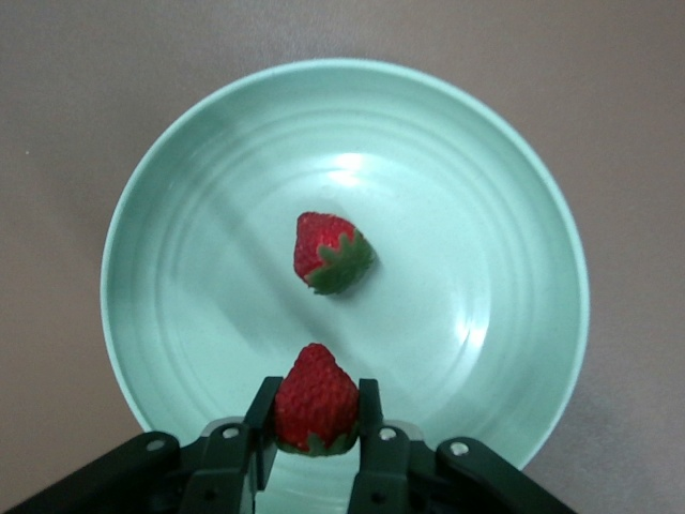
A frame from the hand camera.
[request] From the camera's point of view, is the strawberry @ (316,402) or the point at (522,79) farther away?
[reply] the point at (522,79)
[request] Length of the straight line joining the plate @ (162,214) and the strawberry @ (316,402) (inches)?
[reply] roughly 4.1 in
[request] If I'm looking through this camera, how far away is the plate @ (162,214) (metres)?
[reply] roughly 0.178 m
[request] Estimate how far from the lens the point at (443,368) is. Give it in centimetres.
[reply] roughly 18.6 cm
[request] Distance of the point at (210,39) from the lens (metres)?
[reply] roughly 0.183 m
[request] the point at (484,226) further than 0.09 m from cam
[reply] yep
